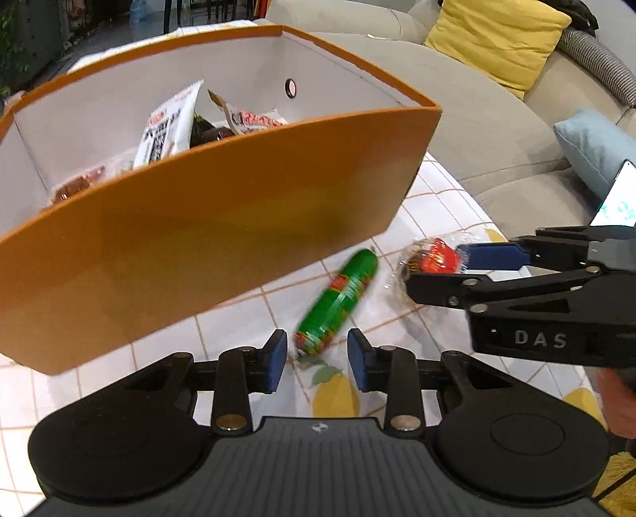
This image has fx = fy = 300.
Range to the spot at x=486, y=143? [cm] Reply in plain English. The camera sees the spot at x=486, y=143 at a depth of 40.4 centimeters.
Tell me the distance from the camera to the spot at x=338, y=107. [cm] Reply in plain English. From the viewpoint of this photo, the spot at x=338, y=107 is 23.5 centimeters away.
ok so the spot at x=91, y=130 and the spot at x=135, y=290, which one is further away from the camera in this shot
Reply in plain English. Of the spot at x=91, y=130 and the spot at x=135, y=290, the one farther from the camera is the spot at x=91, y=130.
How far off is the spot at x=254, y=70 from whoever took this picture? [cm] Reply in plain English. Along the camera's viewing axis, the spot at x=254, y=70 is 26.5 centimeters out.
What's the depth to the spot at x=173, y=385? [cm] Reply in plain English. The distance between the lens and the spot at x=173, y=385 is 7.3 centimeters.
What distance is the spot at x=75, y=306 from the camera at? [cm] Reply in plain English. The spot at x=75, y=306 is at a depth of 10.6 centimeters.
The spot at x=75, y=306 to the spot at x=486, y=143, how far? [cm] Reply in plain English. The estimated distance from the spot at x=486, y=143 to the spot at x=75, y=306 is 54.1 centimeters.
